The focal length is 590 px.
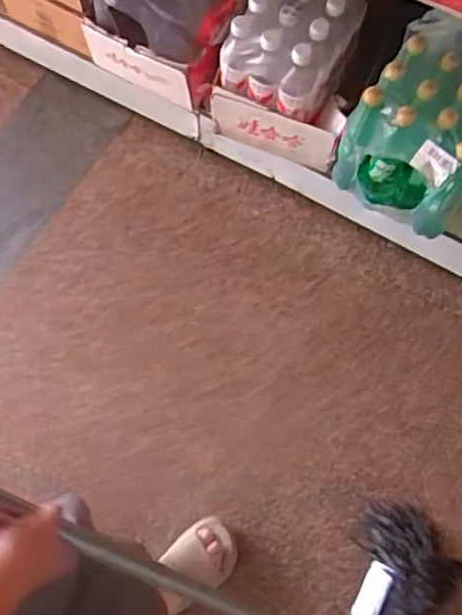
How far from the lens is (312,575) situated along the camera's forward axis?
102.3cm

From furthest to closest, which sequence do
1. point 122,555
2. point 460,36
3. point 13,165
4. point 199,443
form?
point 13,165, point 199,443, point 460,36, point 122,555

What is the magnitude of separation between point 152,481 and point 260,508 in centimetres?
21.6

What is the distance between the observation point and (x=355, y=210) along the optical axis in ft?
4.109

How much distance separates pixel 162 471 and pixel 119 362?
0.239 metres

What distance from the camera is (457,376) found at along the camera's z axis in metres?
1.156

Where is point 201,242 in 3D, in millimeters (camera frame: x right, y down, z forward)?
(-65, -130, 1296)

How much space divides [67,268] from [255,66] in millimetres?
554

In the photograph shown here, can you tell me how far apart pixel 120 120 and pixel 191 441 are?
0.749 meters

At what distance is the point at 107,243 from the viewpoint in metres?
1.298

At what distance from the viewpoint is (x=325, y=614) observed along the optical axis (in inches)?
38.83

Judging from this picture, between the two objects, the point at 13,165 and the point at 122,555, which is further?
the point at 13,165

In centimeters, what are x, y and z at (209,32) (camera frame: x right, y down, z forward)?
(-4.2, -51.4, 118.4)

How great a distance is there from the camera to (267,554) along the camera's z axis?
41.08 inches

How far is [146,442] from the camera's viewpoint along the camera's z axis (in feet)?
3.727

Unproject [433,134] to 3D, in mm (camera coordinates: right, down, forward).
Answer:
(305, -253, 922)

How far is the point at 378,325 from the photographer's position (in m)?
1.187

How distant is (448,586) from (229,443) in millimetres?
469

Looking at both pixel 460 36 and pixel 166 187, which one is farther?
pixel 166 187

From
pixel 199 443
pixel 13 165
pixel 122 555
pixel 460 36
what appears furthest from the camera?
pixel 13 165

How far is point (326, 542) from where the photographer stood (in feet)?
3.430

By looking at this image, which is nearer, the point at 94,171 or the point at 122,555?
the point at 122,555

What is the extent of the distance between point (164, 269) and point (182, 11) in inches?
18.90
